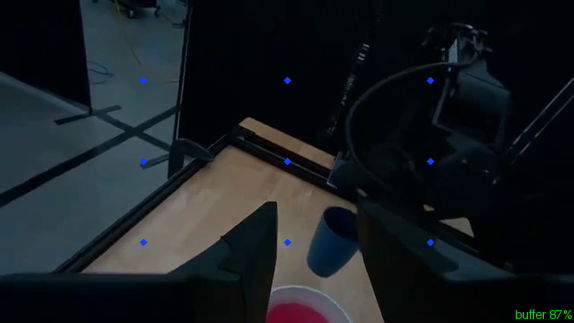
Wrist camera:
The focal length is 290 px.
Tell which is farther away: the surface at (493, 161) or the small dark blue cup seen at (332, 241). the small dark blue cup seen at (332, 241)
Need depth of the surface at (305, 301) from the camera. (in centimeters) ~38.6 cm
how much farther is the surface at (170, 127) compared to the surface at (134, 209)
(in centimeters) ~155.7 cm
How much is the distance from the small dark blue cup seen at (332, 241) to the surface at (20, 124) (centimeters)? ~202.2 cm
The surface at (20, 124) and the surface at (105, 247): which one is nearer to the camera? the surface at (105, 247)
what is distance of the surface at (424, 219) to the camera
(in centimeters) ~35.7 cm
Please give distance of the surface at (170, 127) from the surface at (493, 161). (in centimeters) ~208.8 cm
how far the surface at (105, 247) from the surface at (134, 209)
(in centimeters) ~8.0 cm
